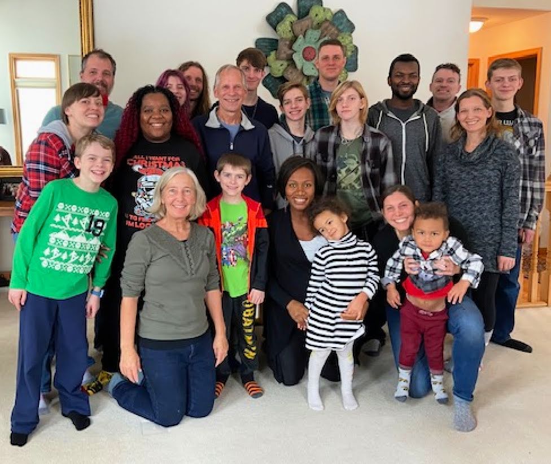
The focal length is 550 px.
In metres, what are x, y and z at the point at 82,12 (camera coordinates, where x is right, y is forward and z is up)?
(-1.32, 3.77, 1.50)

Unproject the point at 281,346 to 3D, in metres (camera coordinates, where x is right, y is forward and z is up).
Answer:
(0.03, 2.68, -0.56)

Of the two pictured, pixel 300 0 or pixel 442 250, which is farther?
pixel 300 0

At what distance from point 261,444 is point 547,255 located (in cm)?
275

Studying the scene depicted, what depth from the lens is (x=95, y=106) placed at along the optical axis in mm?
2291

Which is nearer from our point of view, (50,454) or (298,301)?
(50,454)

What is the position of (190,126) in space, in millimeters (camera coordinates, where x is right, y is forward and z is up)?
(-386, 2500, 478)

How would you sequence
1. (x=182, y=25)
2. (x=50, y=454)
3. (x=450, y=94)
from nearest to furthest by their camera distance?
(x=50, y=454), (x=450, y=94), (x=182, y=25)

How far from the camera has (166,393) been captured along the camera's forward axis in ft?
7.39

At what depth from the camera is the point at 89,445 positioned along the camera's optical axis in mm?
2117

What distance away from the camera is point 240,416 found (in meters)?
2.37

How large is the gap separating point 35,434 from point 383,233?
1.72m

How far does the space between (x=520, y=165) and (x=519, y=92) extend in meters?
4.70

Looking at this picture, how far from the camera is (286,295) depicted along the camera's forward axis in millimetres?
2602

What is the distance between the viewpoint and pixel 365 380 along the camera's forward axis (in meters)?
2.73

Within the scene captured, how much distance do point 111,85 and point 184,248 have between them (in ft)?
4.24

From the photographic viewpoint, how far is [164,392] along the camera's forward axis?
7.39ft

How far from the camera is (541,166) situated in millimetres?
3014

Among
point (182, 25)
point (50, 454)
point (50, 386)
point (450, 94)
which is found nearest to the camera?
point (50, 454)

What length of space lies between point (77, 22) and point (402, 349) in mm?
3053

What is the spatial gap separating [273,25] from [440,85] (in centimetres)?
150

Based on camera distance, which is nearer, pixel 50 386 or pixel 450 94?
pixel 50 386

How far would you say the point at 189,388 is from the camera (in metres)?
2.35
